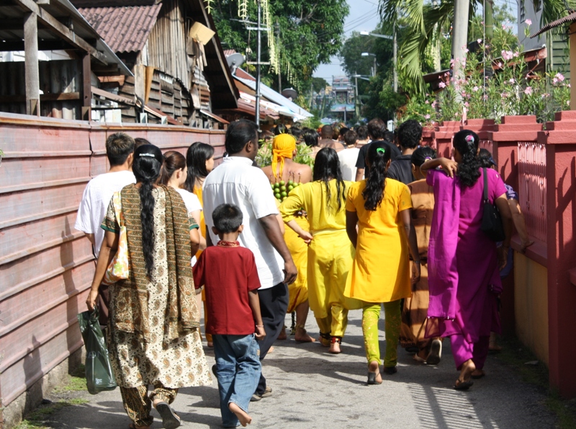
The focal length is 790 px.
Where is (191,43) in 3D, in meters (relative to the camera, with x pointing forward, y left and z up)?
(19.78, 2.41, 4.25)

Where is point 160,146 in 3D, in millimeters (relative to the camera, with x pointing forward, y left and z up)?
(9547, 1527, 822)

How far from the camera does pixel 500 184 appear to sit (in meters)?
5.88

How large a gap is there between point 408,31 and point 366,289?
12.0m

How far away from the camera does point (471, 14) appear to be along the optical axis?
56.5 feet

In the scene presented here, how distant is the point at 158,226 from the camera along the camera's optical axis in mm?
4852

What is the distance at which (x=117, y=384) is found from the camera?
196 inches

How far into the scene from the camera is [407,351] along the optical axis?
7273 millimetres

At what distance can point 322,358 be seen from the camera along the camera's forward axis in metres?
7.05

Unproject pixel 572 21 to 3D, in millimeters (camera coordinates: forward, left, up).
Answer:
(14852, -5311, 3608)

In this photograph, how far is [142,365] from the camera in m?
4.93

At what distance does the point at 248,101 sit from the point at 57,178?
25858 mm

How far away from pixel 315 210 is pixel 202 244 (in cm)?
145

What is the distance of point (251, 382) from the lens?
16.8ft

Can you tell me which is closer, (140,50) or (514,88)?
(514,88)

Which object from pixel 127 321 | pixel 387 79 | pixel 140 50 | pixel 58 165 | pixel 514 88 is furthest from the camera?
pixel 387 79

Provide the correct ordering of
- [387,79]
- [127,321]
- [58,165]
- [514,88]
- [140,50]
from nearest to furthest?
[127,321] < [58,165] < [514,88] < [140,50] < [387,79]

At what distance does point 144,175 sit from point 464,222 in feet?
8.00

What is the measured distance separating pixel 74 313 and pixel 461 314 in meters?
3.06

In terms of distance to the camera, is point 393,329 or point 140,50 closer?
point 393,329

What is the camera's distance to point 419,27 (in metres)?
16.6

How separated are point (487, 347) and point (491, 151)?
2.76 meters

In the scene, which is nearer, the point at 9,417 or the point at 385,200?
the point at 9,417
